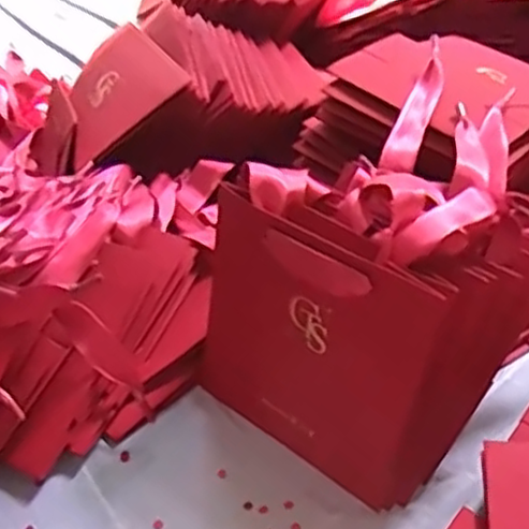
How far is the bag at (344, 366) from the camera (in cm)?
39.7
